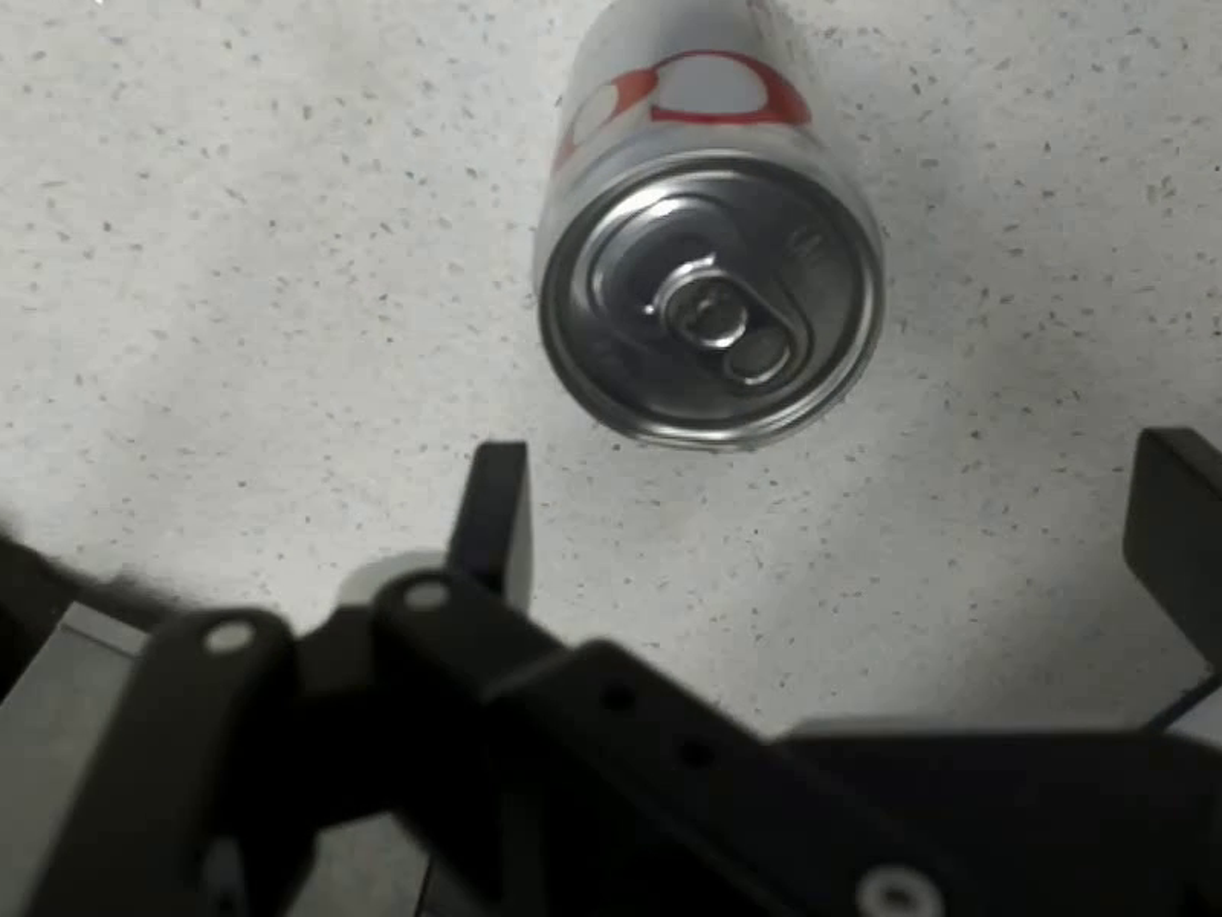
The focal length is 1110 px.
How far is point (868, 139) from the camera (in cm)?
26.8
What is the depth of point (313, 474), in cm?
32.7
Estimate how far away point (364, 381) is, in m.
0.308
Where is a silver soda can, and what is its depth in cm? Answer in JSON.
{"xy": [709, 242], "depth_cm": 16.7}
